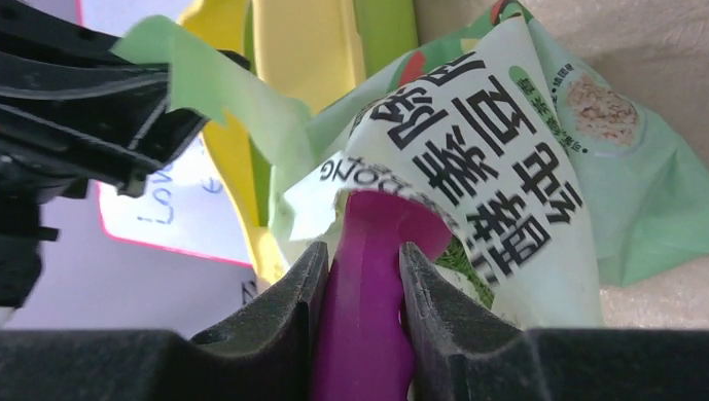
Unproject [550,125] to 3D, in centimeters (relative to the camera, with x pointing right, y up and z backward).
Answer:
(7.6, 2.9, -17.1)

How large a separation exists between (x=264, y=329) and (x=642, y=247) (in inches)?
8.31

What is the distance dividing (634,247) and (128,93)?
0.266 meters

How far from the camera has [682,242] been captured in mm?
206

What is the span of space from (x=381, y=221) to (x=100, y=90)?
158mm

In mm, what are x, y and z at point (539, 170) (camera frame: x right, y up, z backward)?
(67, 11, -159)

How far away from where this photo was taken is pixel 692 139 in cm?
22.5

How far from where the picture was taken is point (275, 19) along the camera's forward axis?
326 millimetres

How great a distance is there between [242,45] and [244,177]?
153 millimetres

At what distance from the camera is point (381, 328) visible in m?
0.101

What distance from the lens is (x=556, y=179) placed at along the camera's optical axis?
16.0 centimetres

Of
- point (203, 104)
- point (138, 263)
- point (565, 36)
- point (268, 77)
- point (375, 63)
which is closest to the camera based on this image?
point (203, 104)

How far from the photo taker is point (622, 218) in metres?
0.201

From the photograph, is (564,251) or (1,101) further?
(1,101)

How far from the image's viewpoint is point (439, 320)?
81 mm

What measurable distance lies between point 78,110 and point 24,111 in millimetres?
22

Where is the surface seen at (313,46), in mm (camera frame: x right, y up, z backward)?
(-30, 114, -333)

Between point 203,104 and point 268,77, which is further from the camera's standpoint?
point 268,77

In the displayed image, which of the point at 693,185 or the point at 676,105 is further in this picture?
the point at 676,105

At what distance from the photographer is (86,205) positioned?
0.754 m

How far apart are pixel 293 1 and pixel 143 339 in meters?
0.337

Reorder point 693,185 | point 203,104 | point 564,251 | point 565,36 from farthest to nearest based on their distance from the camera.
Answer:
point 565,36 → point 693,185 → point 203,104 → point 564,251

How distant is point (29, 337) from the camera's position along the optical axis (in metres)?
0.035
